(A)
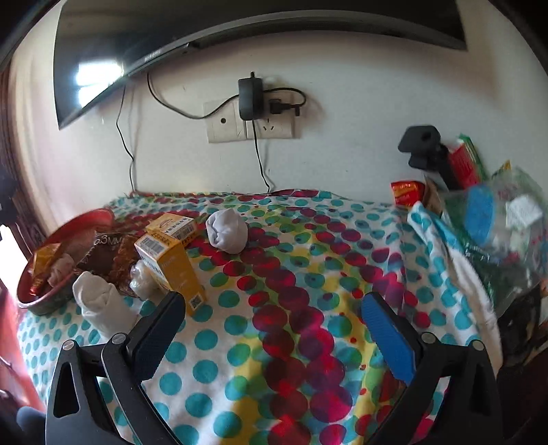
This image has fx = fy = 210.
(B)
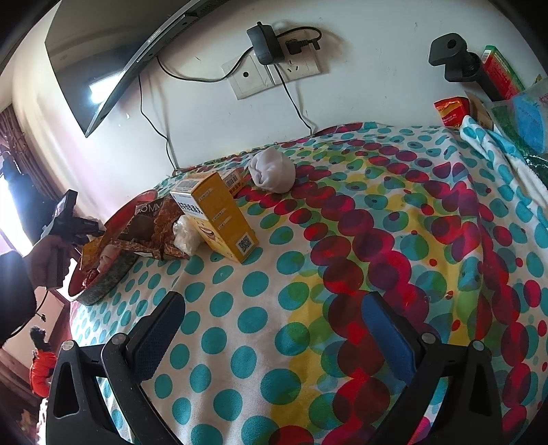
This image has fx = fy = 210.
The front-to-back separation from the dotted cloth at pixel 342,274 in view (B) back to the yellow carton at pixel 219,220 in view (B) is 0.024 metres.
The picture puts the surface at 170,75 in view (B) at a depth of 0.332 metres.
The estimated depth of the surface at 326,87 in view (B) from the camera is 0.290 metres.
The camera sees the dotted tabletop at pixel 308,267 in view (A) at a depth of 0.253 metres.
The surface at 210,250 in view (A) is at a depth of 0.294 metres.
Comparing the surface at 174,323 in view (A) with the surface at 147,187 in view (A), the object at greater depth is the surface at 147,187 in view (A).
